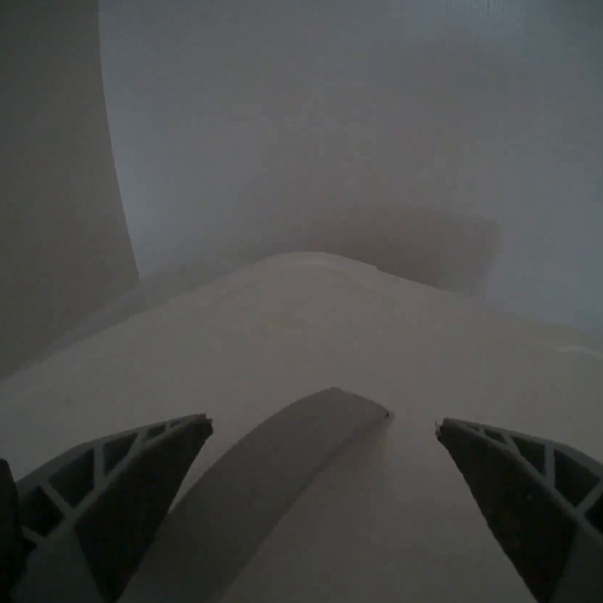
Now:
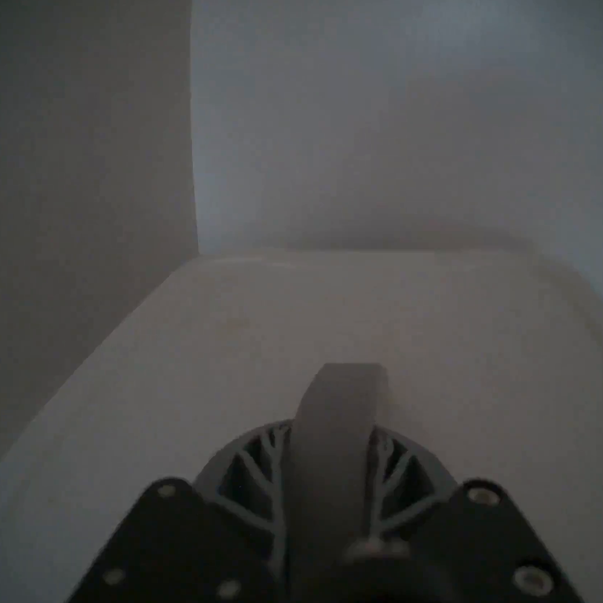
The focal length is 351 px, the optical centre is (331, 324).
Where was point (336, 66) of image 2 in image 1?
[240, 40]
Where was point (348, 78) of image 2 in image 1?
[254, 50]
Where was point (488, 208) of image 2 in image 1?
[433, 188]
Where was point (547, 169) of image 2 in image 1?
[501, 133]
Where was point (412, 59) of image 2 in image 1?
[321, 19]
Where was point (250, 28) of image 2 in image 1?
[152, 15]
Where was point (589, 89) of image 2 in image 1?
[543, 29]
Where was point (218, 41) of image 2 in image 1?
[123, 34]
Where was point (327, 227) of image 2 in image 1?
[255, 222]
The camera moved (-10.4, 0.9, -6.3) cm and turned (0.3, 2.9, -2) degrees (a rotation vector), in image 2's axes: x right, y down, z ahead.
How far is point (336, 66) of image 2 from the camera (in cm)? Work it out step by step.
Same point in image 1: (240, 40)
Lens distortion: too large to triangulate
Estimated depth ≈ 37.6 cm
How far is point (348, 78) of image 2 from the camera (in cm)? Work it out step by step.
Same point in image 1: (254, 50)
Lens distortion: too large to triangulate
Estimated depth ≈ 38.1 cm
